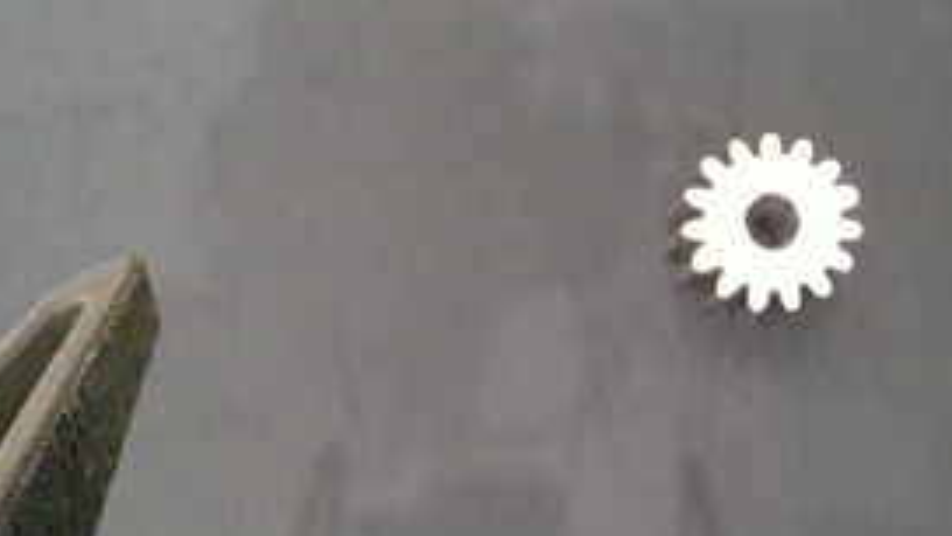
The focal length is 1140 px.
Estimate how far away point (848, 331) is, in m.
0.34
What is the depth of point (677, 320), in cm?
34.4
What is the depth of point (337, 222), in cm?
34.4
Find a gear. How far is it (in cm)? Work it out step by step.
Pixel: (761, 222)
Edges: (673, 224), (859, 224)
Apparent size = 859 - 673 = 186 px
True size ≈ 5.1 cm
Depth = focal length × true size / apparent size = 1140 × 5.1 / 186 = 31.3 cm
